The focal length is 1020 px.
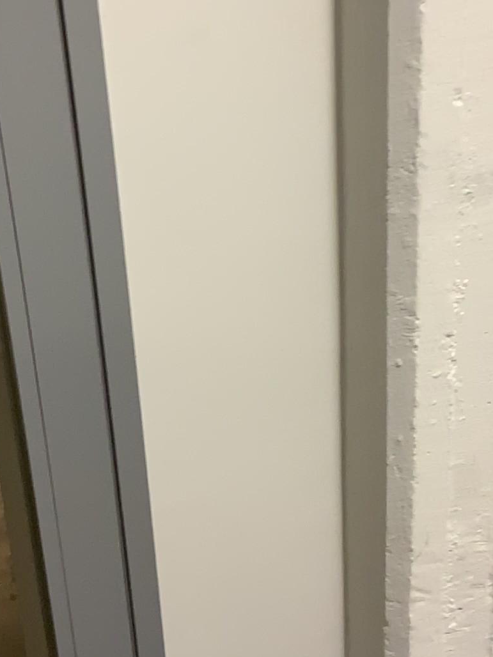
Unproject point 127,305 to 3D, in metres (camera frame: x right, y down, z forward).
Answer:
(-0.13, -0.03, 1.10)

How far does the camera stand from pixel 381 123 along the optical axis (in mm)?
1083

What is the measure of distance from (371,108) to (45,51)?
14.2 inches

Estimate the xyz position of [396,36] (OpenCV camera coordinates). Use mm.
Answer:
(150, -292, 1008)

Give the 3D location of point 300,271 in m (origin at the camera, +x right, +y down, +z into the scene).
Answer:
(0.06, -0.07, 1.20)

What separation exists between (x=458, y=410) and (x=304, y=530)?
273 mm

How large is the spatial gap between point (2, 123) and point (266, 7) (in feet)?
0.99

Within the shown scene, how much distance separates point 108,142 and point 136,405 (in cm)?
31

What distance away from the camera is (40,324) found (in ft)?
3.45

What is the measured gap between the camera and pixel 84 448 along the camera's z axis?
1.14 m

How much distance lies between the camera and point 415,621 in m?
1.35

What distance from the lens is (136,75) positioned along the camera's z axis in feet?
3.31

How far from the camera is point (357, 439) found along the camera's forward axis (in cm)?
129

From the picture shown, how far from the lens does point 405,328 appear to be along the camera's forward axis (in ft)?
3.78

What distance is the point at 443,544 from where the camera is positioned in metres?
1.32

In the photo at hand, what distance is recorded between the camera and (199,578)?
51.5 inches
